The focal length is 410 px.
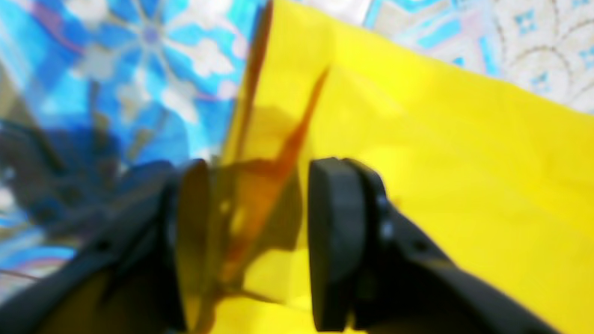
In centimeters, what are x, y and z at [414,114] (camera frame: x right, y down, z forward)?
(4.7, -2.1, 17.1)

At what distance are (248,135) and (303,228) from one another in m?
0.04

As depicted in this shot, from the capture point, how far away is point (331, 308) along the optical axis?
0.296 ft

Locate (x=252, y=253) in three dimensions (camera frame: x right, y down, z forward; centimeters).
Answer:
(-1.8, 3.4, 15.6)

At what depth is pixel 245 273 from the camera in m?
0.16

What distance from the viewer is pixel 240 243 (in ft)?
0.51

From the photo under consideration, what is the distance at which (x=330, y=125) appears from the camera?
159 mm

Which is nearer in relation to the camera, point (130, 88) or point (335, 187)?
point (335, 187)

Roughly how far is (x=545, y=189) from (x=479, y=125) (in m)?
0.05

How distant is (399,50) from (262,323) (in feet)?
0.41

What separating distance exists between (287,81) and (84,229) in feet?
0.32

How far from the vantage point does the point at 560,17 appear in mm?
201

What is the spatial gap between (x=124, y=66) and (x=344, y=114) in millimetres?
84

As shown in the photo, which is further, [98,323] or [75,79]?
[75,79]

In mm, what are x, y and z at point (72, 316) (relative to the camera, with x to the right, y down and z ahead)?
(-38, 25, 65)

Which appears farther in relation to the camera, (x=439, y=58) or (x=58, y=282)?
(x=439, y=58)

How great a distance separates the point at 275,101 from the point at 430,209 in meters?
0.08

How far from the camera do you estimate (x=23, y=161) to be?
0.478ft

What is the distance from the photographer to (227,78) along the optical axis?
0.16 metres

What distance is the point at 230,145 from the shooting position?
16.1 cm

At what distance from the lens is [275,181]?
0.16 metres
